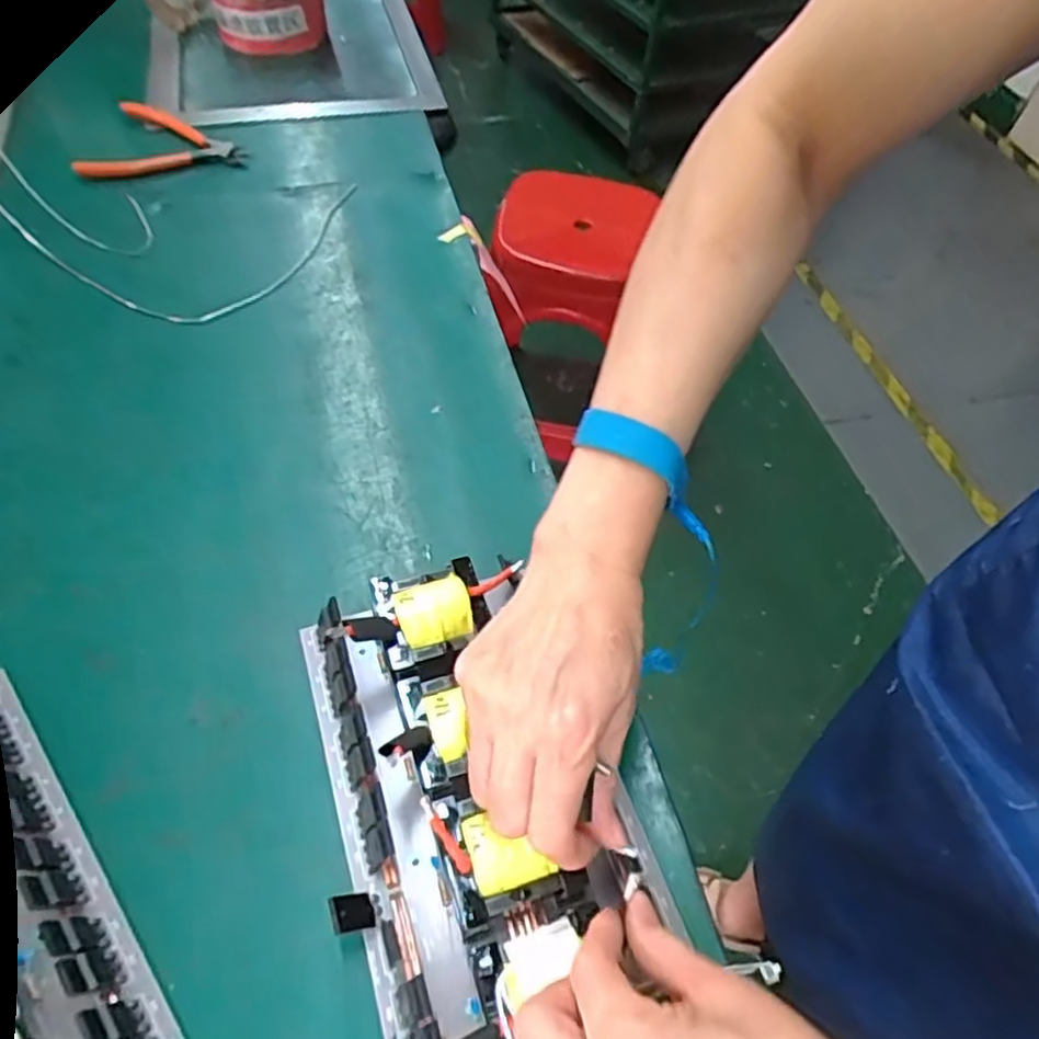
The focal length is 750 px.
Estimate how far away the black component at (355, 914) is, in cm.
32.5
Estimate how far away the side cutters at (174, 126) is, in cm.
68.1
